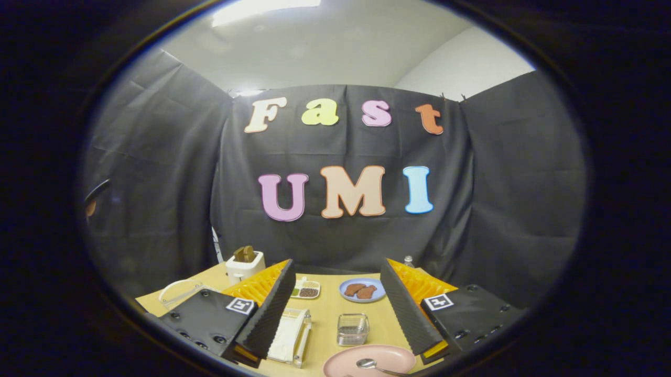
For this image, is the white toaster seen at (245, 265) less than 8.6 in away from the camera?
No.
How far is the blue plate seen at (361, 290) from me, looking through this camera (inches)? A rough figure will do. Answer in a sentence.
Relative to the camera, the blue plate seen at (361, 290) sits at a depth of 24 in.
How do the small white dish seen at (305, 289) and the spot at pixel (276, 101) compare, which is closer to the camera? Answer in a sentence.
Of the spot at pixel (276, 101) and the small white dish seen at (305, 289), the one nearer the lens is the small white dish seen at (305, 289).
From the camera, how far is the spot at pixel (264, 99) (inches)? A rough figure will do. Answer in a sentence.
From the lens, the spot at pixel (264, 99) is about 41 in away.
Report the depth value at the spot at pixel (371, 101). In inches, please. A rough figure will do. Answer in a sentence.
From where the picture was taken, the spot at pixel (371, 101) is about 40 in away.
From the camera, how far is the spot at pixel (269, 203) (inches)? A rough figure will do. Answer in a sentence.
From the viewpoint of this photo, the spot at pixel (269, 203) is 37 in away.
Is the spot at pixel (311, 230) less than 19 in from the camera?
No.
